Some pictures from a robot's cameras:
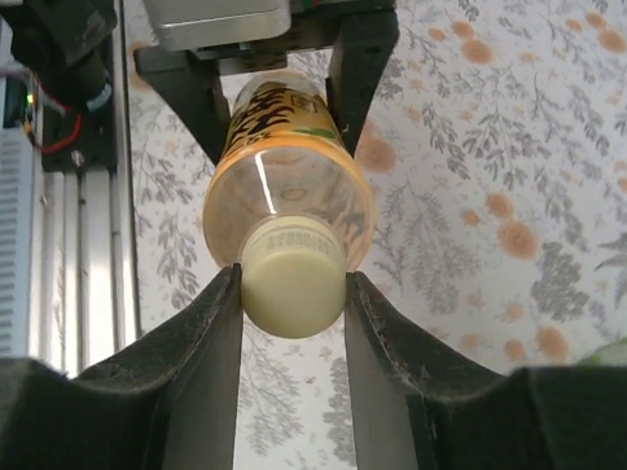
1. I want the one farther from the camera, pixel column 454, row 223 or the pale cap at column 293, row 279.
pixel column 454, row 223
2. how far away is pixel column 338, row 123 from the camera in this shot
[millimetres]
248
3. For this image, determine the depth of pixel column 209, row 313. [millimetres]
105
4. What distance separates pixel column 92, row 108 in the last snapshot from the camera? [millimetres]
515
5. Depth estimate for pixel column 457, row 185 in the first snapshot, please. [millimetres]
550
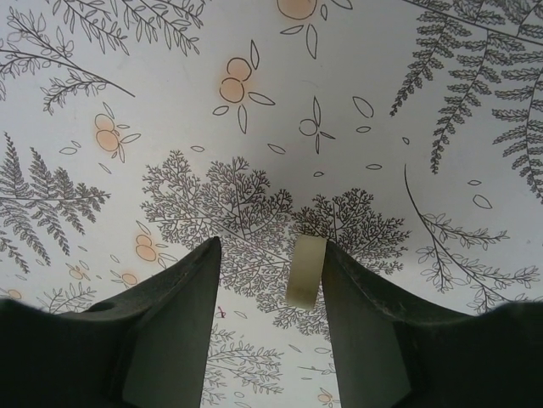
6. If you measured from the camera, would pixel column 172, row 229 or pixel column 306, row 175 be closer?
pixel column 306, row 175
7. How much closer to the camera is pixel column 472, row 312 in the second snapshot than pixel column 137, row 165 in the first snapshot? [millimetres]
356
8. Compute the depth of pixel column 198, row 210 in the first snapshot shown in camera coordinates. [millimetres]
498
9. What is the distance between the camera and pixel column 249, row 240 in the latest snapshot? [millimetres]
156
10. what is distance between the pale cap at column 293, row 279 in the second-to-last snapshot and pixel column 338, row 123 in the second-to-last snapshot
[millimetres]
129
